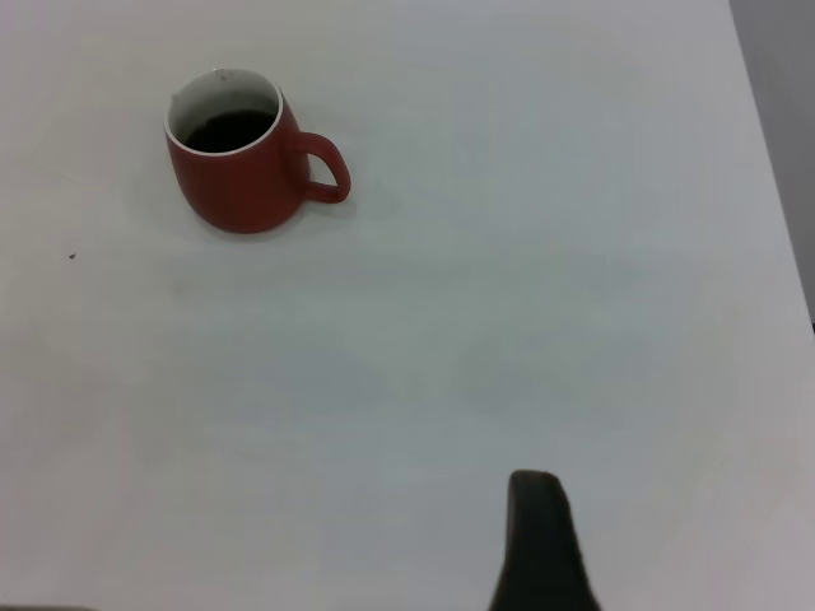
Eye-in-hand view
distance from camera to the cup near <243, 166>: 0.513 m
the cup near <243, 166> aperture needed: 0.092 m
